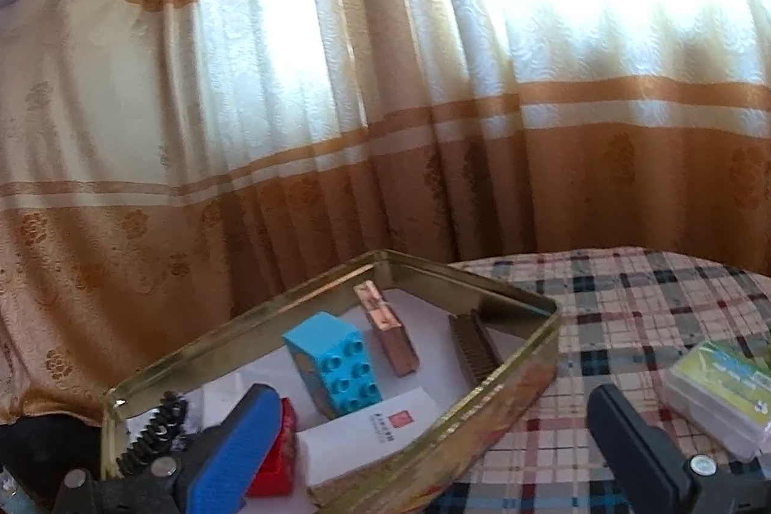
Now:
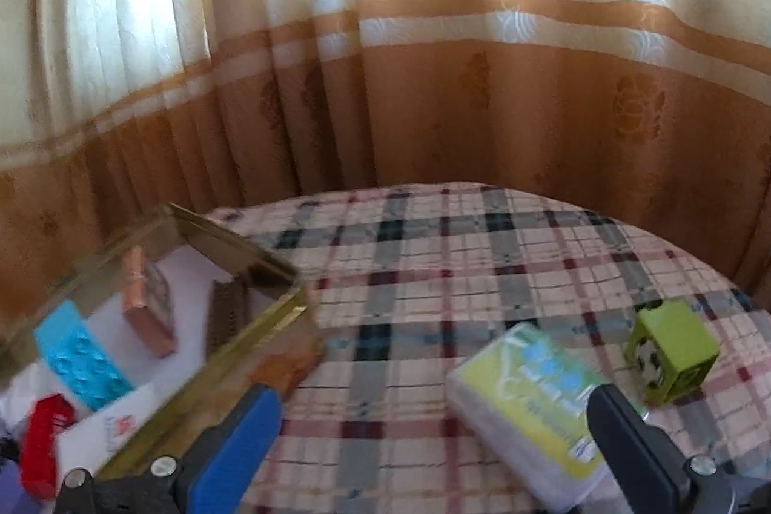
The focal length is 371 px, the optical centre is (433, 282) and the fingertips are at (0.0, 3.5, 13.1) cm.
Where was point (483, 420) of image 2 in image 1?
[695, 398]
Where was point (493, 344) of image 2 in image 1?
[690, 353]
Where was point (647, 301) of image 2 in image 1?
out of view
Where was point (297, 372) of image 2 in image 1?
[542, 385]
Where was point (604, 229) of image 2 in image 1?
[740, 277]
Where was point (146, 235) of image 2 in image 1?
[359, 275]
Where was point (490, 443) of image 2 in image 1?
[695, 420]
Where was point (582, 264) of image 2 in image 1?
[730, 304]
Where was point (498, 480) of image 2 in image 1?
[704, 445]
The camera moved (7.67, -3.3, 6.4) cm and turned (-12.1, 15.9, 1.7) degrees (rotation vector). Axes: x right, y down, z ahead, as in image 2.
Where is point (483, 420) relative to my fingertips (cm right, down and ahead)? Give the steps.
Same point in image 1: (695, 398)
Lens distortion: too large to triangulate
Depth by eye ≈ 14.2 cm
Right of the camera ≈ 2.0 cm
Down from the camera ≈ 5.6 cm
Offset = (right, down, depth) − fingertips = (2.0, 5.6, 14.2) − (0.0, 3.5, 13.1) = (2.0, 2.1, 1.1) cm
Between the fingers? no
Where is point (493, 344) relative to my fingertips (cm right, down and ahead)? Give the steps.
Same point in image 1: (690, 353)
Lens distortion: too large to triangulate
Depth by eye ≈ 16.5 cm
Right of the camera = (x − centre x) × depth ÷ focal length = (493 − 433) × 16.5 ÷ 371 = 2.7 cm
Down from the camera = (y − centre y) × depth ÷ focal length = (344 − 282) × 16.5 ÷ 371 = 2.8 cm
Offset = (right, down, depth) − fingertips = (2.7, 2.8, 16.5) − (0.0, 3.5, 13.1) = (2.7, -0.7, 3.4) cm
Between the fingers? no
